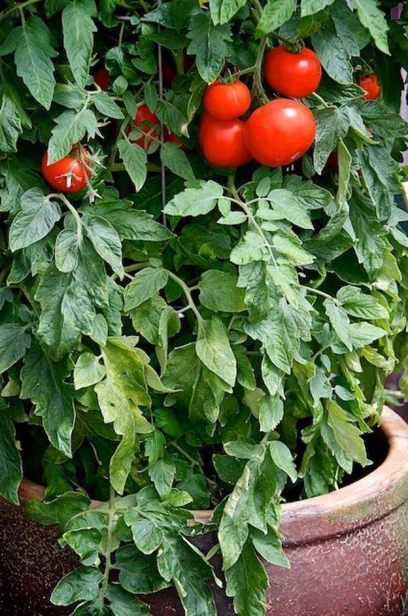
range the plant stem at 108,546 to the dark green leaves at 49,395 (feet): 0.5
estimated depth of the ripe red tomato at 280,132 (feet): 4.1
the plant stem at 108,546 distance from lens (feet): 4.3
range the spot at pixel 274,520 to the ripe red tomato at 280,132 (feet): 1.3
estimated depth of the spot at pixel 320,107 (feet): 4.3
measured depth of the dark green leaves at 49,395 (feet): 4.2
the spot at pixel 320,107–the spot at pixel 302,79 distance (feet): 0.2
